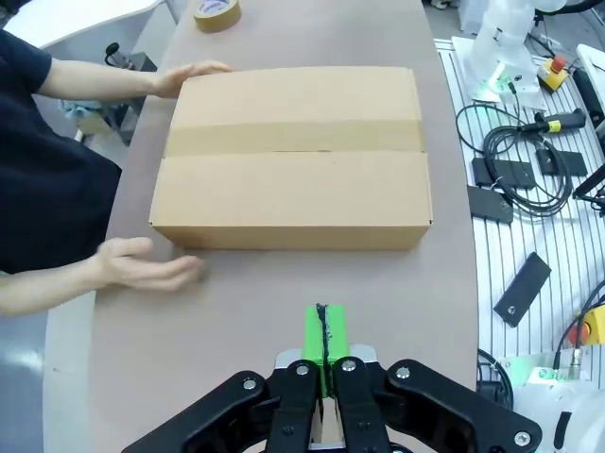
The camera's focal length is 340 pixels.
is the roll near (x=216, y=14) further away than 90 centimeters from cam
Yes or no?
no
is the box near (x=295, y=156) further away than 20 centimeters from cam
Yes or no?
yes
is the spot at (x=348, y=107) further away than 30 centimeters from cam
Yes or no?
yes
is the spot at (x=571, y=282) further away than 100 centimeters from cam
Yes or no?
no
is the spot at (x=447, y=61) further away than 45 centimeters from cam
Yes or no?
yes
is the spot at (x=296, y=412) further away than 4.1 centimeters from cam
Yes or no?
yes
